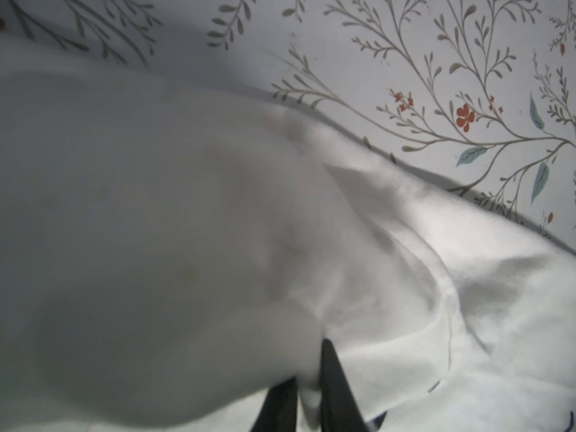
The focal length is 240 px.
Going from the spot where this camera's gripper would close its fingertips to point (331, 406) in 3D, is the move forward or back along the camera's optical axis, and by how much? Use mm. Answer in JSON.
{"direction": "back", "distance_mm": 31}

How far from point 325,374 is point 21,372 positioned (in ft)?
0.317

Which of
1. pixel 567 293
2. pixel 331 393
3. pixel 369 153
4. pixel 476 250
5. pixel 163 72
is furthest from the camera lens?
pixel 567 293

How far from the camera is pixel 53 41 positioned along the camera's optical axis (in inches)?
3.33

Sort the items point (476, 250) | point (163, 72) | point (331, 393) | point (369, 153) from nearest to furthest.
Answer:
1. point (331, 393)
2. point (163, 72)
3. point (369, 153)
4. point (476, 250)

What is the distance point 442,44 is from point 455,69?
0.015m

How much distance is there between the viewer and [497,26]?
5.61 inches

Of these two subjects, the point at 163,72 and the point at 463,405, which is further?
the point at 463,405

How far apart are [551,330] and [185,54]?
290 mm

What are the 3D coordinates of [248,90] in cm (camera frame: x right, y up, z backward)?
(-1.6, 4.9, -10.2)

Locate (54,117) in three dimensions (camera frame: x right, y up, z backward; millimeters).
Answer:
(-72, 29, -82)

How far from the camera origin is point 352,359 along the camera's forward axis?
10.9 cm

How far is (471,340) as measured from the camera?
0.460 ft

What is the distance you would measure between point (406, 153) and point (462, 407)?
0.159 m

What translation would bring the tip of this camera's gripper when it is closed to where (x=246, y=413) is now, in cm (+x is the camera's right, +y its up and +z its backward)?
(-2.5, -2.9, -1.3)

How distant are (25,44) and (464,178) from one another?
20.0cm

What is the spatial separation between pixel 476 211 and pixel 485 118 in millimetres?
60

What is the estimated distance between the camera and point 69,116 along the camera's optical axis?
0.272 ft

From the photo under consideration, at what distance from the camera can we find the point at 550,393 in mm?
180

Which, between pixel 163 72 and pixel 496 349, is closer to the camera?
pixel 163 72

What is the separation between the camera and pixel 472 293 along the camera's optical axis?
0.466 feet

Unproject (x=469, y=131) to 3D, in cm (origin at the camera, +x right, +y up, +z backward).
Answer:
(11.3, 4.9, -14.1)

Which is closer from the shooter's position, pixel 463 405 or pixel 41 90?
pixel 41 90

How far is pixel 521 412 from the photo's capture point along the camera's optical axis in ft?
0.556

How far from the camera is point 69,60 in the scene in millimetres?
82

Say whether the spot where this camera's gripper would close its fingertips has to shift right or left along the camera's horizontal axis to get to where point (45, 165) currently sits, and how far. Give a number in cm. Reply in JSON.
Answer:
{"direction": "left", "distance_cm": 8.3}

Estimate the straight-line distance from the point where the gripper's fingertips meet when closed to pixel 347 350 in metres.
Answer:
0.022
